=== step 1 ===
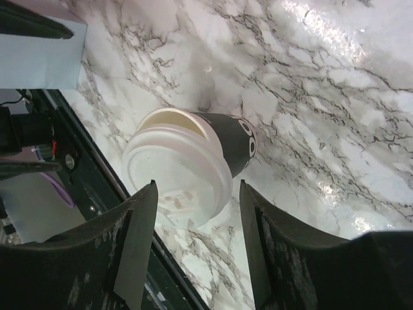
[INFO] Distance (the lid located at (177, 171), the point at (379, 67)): 0.181 meters
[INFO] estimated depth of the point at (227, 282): 0.338 meters
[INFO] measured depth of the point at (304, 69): 0.233 meters
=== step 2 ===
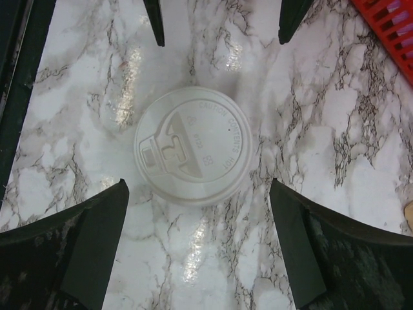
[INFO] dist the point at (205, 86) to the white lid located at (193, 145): 0.145 meters
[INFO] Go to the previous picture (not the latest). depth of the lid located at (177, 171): 0.176 meters
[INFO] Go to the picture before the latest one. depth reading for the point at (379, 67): 0.202 meters
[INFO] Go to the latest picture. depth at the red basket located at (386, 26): 0.292 meters
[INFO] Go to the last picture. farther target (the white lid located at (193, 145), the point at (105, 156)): the point at (105, 156)
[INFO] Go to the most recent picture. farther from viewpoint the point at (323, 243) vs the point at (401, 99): the point at (401, 99)
